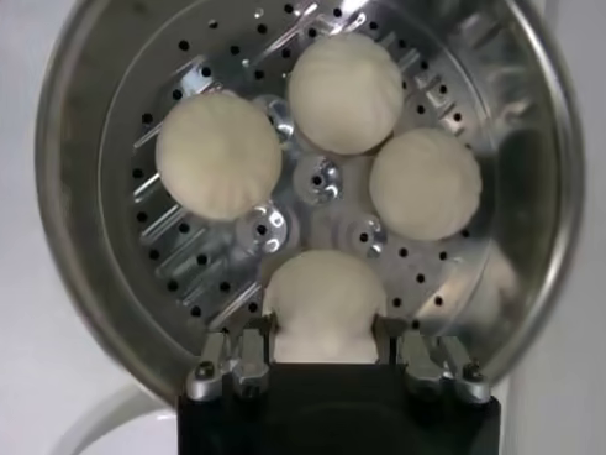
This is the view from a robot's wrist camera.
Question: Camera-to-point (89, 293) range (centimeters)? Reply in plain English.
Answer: Roughly 18.6cm from the viewpoint.

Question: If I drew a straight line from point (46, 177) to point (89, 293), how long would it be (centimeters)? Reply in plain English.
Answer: Close to 5.7cm.

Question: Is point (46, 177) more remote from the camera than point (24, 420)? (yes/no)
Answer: no

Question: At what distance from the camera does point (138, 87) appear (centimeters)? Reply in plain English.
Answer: It's 25.4cm away.

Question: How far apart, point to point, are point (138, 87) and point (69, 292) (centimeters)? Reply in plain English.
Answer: Roughly 13.6cm in a straight line.

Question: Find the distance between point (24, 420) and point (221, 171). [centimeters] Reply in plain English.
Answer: It comes to 32.6cm.

